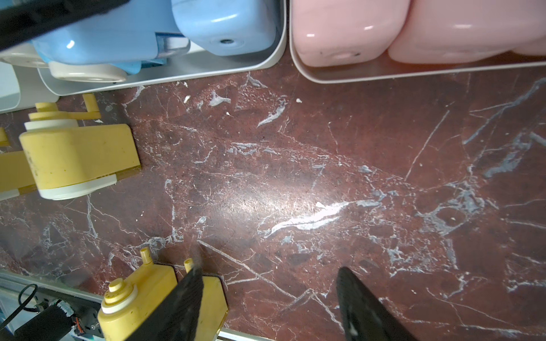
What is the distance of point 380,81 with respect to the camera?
0.525 feet

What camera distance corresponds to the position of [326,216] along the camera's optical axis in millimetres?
202

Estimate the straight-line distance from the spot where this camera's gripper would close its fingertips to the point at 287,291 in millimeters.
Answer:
175

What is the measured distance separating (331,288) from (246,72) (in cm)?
24.0

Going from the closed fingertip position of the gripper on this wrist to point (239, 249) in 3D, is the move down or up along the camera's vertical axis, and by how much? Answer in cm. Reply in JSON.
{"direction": "down", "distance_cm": 4.6}

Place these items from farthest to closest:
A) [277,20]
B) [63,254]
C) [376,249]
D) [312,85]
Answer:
[63,254] > [376,249] > [312,85] > [277,20]

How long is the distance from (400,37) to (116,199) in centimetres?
36.5

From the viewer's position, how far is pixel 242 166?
21.5 cm

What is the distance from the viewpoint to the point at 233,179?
0.728 ft

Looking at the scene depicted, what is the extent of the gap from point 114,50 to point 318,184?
184mm

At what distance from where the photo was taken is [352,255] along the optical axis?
0.673 ft

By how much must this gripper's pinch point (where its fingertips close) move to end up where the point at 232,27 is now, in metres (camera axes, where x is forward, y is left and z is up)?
(0.013, 0.021, 0.124)

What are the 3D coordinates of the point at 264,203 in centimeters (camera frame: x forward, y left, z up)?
(21.9, 0.5, -3.8)

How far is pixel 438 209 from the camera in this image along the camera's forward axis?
17.1 centimetres

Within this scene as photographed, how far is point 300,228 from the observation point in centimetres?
21.4

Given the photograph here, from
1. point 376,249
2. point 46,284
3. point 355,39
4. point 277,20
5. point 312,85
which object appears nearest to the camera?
point 355,39

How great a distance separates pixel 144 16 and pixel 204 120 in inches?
4.15

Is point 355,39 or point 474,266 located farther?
point 474,266

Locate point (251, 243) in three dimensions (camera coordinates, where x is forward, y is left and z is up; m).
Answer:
(0.238, 0.021, -0.088)

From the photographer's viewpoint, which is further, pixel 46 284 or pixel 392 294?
pixel 46 284

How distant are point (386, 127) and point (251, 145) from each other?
0.127 metres

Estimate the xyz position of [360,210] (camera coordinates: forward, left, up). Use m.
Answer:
(0.191, -0.092, -0.040)

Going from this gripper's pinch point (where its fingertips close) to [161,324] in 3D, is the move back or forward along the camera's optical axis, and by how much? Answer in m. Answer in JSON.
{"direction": "back", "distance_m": 0.033}

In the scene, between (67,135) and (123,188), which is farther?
(123,188)

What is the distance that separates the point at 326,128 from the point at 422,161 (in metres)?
0.085

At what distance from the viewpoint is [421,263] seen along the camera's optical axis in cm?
18.7

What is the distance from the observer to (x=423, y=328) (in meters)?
0.204
